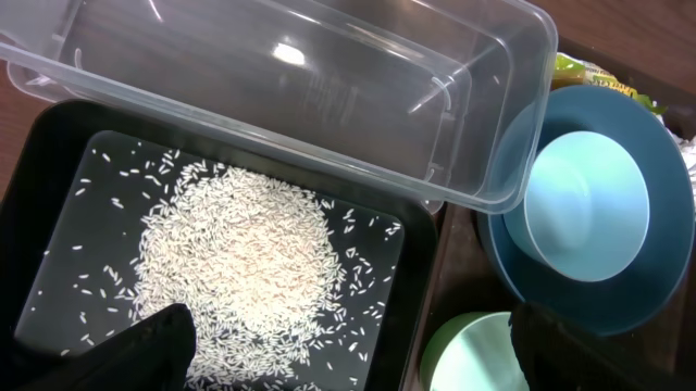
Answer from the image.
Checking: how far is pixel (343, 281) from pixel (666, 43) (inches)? about 16.8 in
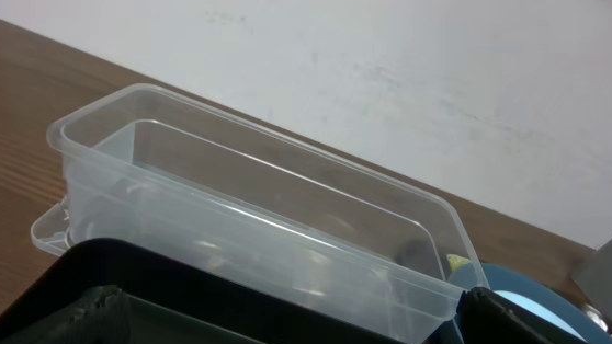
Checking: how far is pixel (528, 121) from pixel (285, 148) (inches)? about 17.8 in
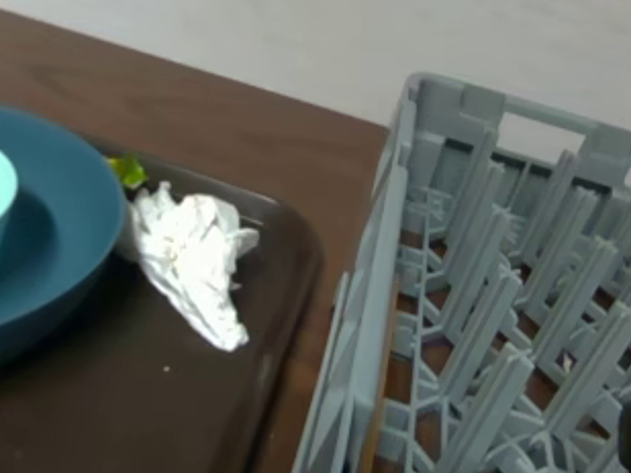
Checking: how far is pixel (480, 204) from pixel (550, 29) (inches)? about 7.1 in
